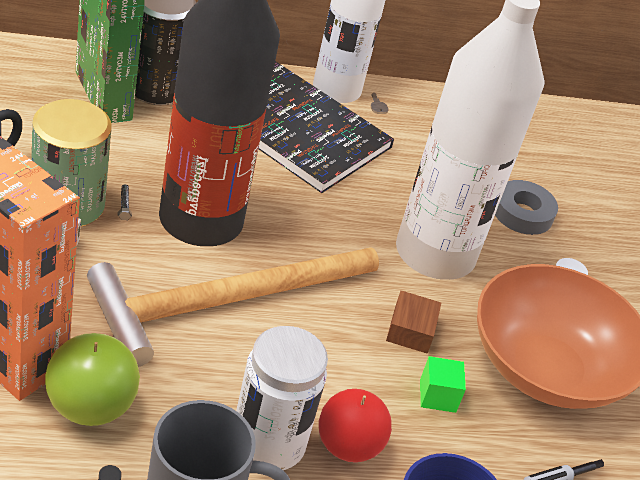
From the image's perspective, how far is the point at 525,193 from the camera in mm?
1351

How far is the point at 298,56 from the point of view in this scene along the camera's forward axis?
64.42 inches

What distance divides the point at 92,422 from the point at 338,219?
0.39 meters

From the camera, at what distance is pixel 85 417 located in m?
1.00

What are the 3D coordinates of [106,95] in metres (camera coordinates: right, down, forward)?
(-0.230, -0.156, 1.300)

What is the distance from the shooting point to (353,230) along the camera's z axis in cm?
127.6

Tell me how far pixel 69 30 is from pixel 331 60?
0.39 metres

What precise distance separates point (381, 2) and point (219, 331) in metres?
0.45

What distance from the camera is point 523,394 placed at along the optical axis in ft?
3.78

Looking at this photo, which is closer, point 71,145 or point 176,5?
point 71,145

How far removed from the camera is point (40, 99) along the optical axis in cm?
133.8

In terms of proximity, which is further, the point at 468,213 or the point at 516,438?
the point at 468,213

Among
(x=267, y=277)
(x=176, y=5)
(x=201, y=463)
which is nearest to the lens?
(x=201, y=463)

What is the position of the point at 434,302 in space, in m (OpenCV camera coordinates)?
(0.112, 0.061, 1.184)

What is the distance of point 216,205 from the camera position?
1.18 m

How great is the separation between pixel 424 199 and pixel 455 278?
0.337 ft

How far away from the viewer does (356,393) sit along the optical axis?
40.86 inches

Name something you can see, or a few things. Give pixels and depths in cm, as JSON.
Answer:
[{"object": "hammer", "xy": [211, 293], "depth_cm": 113.9}, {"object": "block", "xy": [414, 322], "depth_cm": 115.8}]
